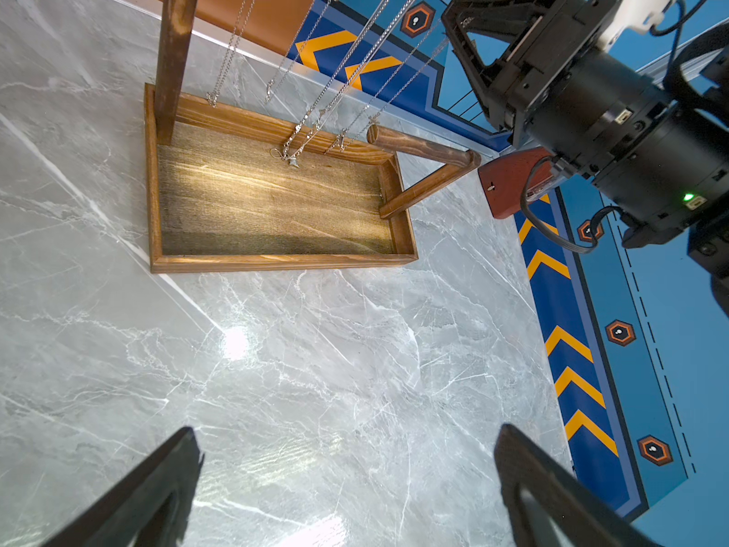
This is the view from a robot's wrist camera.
Query: In this image, which is closer: point (x=36, y=463) or point (x=611, y=483)?
Result: point (x=36, y=463)
Query: Compare the depth of point (x=608, y=374) and point (x=177, y=325); which is closer to the camera?
Result: Point (x=177, y=325), by the look of it.
Query: Let me check the distance from point (x=36, y=463) to point (x=162, y=112).
Result: About 25.0cm.
